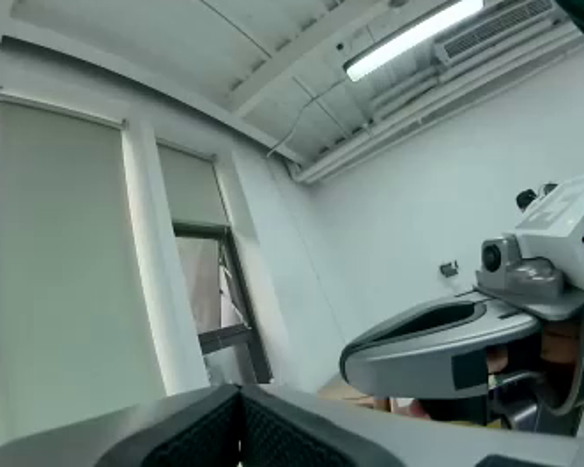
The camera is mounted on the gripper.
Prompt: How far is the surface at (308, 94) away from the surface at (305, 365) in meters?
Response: Roughly 2.15 m in a straight line.

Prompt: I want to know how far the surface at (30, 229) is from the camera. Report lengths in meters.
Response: I'd say 0.77 m.

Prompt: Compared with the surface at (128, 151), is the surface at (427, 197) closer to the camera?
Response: No.

